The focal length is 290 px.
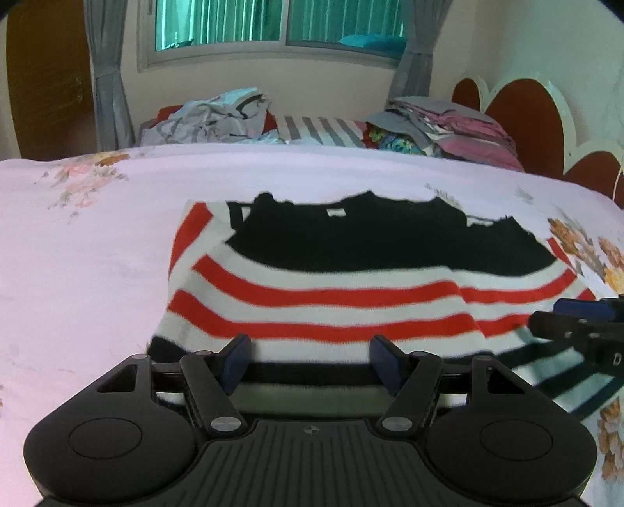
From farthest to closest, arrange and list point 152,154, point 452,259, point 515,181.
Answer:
point 515,181 > point 152,154 > point 452,259

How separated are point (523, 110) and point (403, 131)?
0.727 meters

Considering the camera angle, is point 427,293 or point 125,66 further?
point 125,66

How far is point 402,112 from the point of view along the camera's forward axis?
1.129m

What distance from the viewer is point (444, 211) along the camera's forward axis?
34.5 cm

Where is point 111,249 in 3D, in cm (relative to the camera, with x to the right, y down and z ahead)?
(-21.4, -2.6, 24.8)

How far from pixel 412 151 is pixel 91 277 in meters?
1.088

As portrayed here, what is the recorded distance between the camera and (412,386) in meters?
0.081

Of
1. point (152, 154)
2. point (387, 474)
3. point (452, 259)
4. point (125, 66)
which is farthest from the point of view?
point (125, 66)

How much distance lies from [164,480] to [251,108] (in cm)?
142.9

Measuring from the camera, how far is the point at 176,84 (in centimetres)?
131.6

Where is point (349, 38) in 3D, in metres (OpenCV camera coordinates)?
(0.205, -1.536, 1.428)

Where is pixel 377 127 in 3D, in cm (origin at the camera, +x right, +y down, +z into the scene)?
(29.1, -71.9, 127.7)

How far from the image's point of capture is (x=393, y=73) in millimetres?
1494

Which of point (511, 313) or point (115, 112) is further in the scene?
point (115, 112)

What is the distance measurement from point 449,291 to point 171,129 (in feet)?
3.887

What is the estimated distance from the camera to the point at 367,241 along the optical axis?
27.3cm

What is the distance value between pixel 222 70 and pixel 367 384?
1816 mm

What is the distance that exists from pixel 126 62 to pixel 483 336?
205.3 cm

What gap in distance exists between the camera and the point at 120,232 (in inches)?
10.49

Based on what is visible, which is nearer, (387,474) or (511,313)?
(387,474)

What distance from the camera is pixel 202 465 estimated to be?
46 mm

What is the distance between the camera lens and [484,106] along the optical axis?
1296 mm
